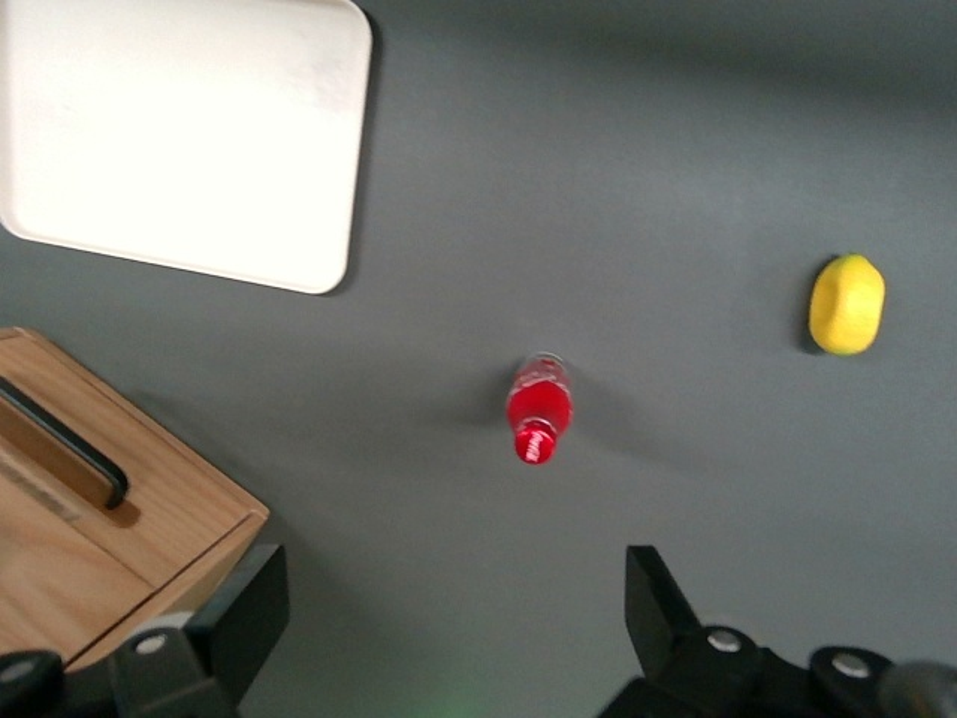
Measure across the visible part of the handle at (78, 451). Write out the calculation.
Actual span: about 14.2 cm
Opposite edges: (14, 385), (123, 498)
Span in pixels = sqrt((123 - 14)^2 + (498 - 385)^2) = 157 px
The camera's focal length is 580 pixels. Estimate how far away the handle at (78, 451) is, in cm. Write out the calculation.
Depth = focal length * actual span / span in pixels = 580 * 14.2 / 157 = 52.5 cm
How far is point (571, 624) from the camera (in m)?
0.624
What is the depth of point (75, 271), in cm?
61.2
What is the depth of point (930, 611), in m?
0.570
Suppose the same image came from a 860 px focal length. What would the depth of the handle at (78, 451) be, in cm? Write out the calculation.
Depth = focal length * actual span / span in pixels = 860 * 14.2 / 157 = 77.8 cm
